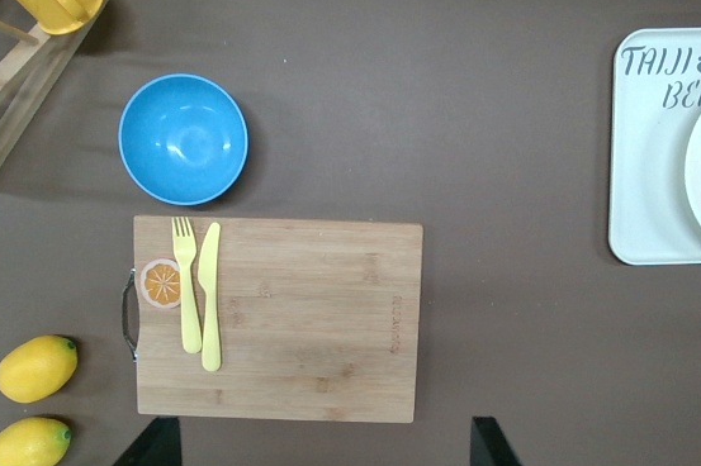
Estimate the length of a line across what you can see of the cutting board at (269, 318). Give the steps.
Actual size ≈ 32.3 cm
Endpoints: (139, 314), (418, 323)
Apparent size = sqrt((418 - 139)^2 + (323 - 314)^2) = 279 px
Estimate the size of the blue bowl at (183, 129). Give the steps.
Actual size ≈ 13.4 cm
Endpoints: (183, 74), (183, 204)
Apparent size = 204 - 74 = 130 px
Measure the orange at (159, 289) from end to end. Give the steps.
Actual size ≈ 5.6 cm
Endpoints: (159, 258), (159, 307)
Apparent size = 307 - 258 = 49 px
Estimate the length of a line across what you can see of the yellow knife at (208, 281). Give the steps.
Actual size ≈ 16.6 cm
Endpoints: (208, 228), (209, 370)
Apparent size = sqrt((209 - 208)^2 + (370 - 228)^2) = 142 px
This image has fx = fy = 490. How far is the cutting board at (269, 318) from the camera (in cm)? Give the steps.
Depth = focal length * actual size / apparent size = 490 * 32.3 / 279 = 56.7 cm
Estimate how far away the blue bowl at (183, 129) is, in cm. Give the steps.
Depth = focal length * actual size / apparent size = 490 * 13.4 / 130 = 50.5 cm
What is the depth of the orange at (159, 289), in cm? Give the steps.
Depth = focal length * actual size / apparent size = 490 * 5.6 / 49 = 56.0 cm
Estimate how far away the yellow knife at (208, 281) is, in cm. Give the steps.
Depth = focal length * actual size / apparent size = 490 * 16.6 / 142 = 57.3 cm
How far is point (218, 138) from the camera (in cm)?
54.4
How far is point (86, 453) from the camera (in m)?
0.601
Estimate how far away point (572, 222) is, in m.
0.573
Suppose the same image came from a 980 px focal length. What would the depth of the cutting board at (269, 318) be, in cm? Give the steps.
Depth = focal length * actual size / apparent size = 980 * 32.3 / 279 = 113.5 cm
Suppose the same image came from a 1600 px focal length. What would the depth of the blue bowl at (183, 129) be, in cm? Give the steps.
Depth = focal length * actual size / apparent size = 1600 * 13.4 / 130 = 164.9 cm
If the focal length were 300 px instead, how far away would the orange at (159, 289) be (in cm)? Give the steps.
Depth = focal length * actual size / apparent size = 300 * 5.6 / 49 = 34.3 cm
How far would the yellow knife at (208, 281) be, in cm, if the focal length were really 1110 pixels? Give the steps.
Depth = focal length * actual size / apparent size = 1110 * 16.6 / 142 = 129.8 cm
